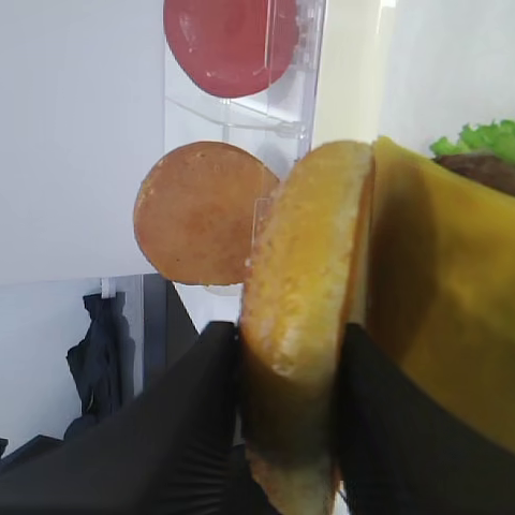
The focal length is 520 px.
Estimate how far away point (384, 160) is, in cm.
16.2
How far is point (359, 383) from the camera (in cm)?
9.1
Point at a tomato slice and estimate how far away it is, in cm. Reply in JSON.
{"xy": [229, 43], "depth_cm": 30.5}
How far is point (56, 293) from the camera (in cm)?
138.2
